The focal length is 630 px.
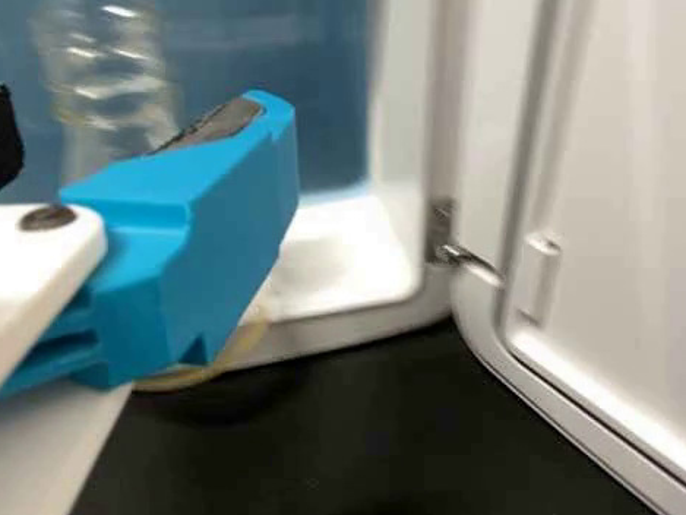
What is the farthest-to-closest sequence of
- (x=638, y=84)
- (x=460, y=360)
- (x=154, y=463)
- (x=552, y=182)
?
(x=460, y=360) > (x=154, y=463) > (x=552, y=182) > (x=638, y=84)

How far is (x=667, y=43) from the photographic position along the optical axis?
0.161m

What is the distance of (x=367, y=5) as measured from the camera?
28.5 cm

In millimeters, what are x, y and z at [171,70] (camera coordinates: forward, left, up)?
(399, 106, 116)

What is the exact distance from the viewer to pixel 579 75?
0.607 feet

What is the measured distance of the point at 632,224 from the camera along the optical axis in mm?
191

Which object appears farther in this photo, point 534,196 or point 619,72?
point 534,196

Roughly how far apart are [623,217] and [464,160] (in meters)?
0.066

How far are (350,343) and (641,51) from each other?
0.587 ft

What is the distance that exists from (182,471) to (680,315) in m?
0.189

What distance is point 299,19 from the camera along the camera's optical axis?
393mm

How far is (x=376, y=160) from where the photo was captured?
32.1cm

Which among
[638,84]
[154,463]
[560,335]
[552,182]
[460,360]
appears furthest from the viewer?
[460,360]

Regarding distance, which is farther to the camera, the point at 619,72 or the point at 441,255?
the point at 441,255

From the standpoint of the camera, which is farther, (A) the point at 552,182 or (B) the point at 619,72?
(A) the point at 552,182

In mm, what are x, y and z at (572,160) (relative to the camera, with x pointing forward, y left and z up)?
(199, -74, 31)

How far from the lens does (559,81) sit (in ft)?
0.615

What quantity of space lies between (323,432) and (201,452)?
1.92 inches

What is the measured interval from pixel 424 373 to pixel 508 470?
0.056 metres

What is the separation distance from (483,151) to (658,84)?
0.069 metres

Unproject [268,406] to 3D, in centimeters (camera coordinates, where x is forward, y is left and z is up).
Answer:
(27.9, 3.1, -6.3)

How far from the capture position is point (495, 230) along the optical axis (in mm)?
236

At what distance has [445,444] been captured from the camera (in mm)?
259
